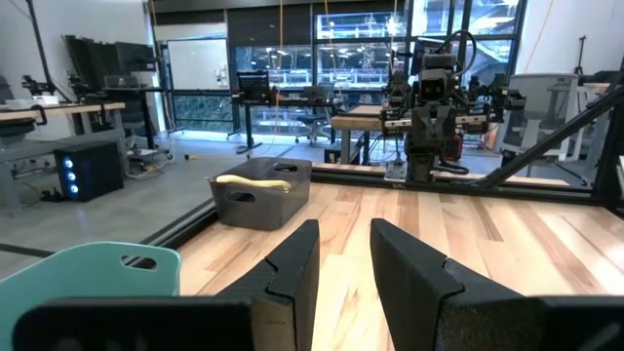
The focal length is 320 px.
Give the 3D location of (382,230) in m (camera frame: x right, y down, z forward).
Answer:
(0.020, 0.016, 0.095)

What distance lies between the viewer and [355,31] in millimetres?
4125

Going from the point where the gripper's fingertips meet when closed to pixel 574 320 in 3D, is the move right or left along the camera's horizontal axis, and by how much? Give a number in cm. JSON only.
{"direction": "right", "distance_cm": 1.9}

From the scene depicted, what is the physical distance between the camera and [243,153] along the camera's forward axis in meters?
4.348

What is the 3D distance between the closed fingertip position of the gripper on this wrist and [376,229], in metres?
0.015

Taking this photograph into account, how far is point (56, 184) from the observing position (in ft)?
9.870

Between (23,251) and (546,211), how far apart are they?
281.3 cm

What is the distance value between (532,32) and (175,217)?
429.3cm

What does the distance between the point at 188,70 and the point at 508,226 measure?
5.161m

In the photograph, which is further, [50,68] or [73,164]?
[50,68]

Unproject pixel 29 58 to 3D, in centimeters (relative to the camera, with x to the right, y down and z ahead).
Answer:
(-297.3, -125.7, 326.2)

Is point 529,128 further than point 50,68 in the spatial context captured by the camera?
No

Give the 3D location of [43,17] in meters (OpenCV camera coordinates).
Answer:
(-2.920, -1.737, 3.368)

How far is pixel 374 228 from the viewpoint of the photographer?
10.0 centimetres

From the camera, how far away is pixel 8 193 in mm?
2618

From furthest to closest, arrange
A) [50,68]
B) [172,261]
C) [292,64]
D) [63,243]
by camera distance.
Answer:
[292,64], [50,68], [63,243], [172,261]

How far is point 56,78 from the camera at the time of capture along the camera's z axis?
3461 millimetres

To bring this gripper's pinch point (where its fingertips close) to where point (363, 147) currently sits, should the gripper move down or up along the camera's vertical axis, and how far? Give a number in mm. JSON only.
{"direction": "up", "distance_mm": 310}

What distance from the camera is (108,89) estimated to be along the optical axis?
138.01 inches

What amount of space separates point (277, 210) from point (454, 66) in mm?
438

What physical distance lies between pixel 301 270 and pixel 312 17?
4673 millimetres

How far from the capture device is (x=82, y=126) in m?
3.447

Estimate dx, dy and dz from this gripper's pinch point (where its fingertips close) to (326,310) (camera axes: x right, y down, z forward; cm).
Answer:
(0.2, 13.0, 24.6)

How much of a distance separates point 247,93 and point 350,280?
13.337 feet

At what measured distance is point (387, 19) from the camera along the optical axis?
3.995 meters

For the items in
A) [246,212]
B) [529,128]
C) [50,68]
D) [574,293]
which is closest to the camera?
[574,293]

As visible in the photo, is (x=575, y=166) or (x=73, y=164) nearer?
(x=73, y=164)
